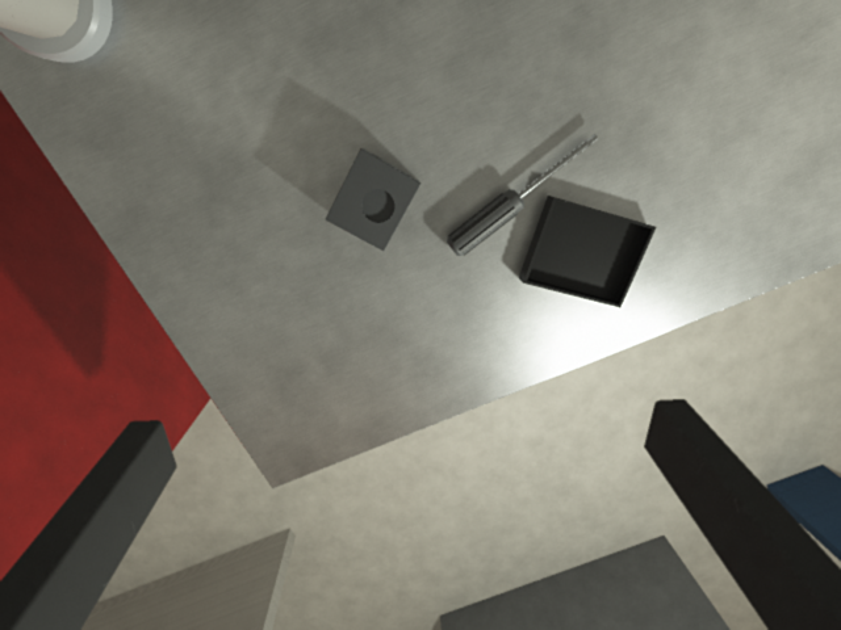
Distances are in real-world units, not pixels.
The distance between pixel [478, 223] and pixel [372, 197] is 10cm.
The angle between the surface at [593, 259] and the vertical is 90 degrees.
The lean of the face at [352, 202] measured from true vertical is 90 degrees.
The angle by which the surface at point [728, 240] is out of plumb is 90 degrees.
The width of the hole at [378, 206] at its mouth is 3cm.
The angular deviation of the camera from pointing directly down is 20 degrees.
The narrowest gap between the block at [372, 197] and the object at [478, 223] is 5cm.
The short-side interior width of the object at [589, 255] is 8cm.
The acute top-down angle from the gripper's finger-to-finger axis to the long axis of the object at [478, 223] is 37 degrees.
